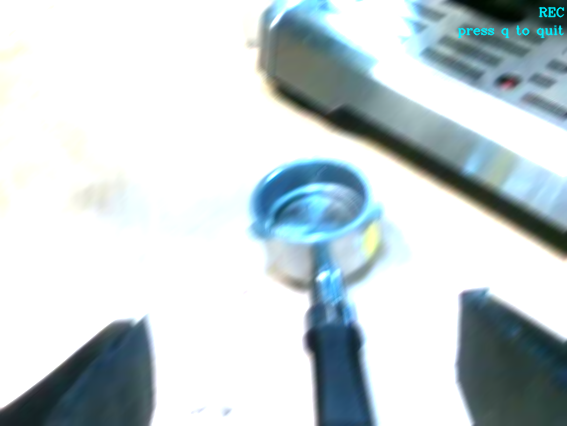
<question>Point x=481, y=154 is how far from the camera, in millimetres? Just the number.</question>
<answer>263</answer>
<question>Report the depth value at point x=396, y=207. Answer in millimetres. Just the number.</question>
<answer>298</answer>
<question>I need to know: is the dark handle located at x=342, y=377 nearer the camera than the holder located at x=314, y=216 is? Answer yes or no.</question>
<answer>Yes.</answer>
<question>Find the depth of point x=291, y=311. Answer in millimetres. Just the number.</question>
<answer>262</answer>
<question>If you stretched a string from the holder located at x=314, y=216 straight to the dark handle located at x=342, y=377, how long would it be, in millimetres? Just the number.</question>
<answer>89</answer>
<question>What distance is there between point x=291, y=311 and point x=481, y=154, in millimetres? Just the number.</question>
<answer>119</answer>
